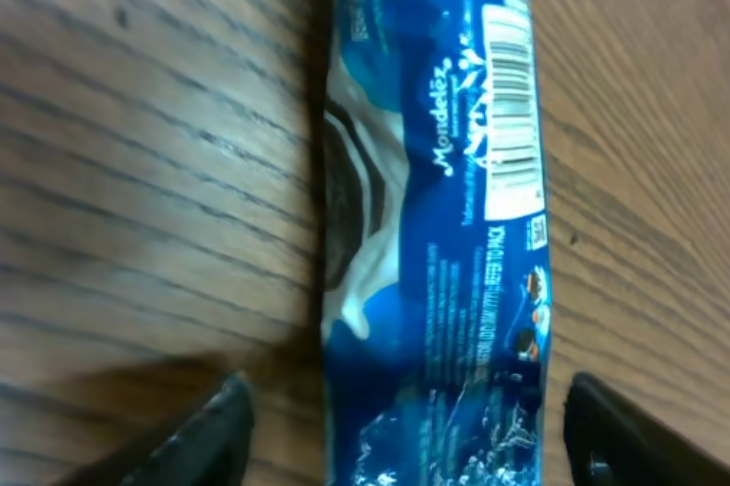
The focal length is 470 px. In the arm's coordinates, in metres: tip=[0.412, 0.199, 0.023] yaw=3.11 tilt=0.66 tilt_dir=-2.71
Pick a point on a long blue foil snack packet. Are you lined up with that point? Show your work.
Long blue foil snack packet: pixel (432, 258)
Going straight down, the gripper lands at: (405, 396)
Offset right in the picture ≈ 0.000 m
Offset up in the picture ≈ 0.030 m
Picture right, in the arm's axes = (cos(yaw), sin(yaw)) = (cos(3.11), sin(3.11)) = (-1.000, 0.032)
Picture up, in the arm's axes = (-sin(yaw), cos(yaw)) = (-0.032, -1.000)
Move = offset right × picture right + offset up × picture up = 0.000 × (-1.000, 0.032) + 0.030 × (-0.032, -1.000) = (-0.001, -0.030) m
New position = tip + move = (0.412, 0.199) + (-0.001, -0.030) = (0.411, 0.169) m
Length of the move = √((-0.001)² + (-0.030)²) = 0.030 m
Lined up (within 0.02 m)? 0.030 ≥ 0.02, so no
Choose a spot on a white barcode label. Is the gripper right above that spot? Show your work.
White barcode label: pixel (511, 105)
Going straight down, the gripper lands at: (405, 396)
Offset right in the picture ≈ 0.017 m
Offset up in the picture ≈ 0.058 m
Picture right, in the arm's axes = (cos(yaw), sin(yaw)) = (cos(3.11), sin(3.11)) = (-1.000, 0.032)
Picture up, in the arm's axes = (-sin(yaw), cos(yaw)) = (-0.032, -1.000)
Move = offset right × picture right + offset up × picture up = 0.017 × (-1.000, 0.032) + 0.058 × (-0.032, -1.000) = (-0.019, -0.057) m
New position = tip + move = (0.412, 0.199) + (-0.019, -0.057) = (0.393, 0.142) m
Length of the move = √((-0.019)² + (-0.057)²) = 0.060 m
Lined up (within 0.02 m)? 0.060 ≥ 0.02, so no
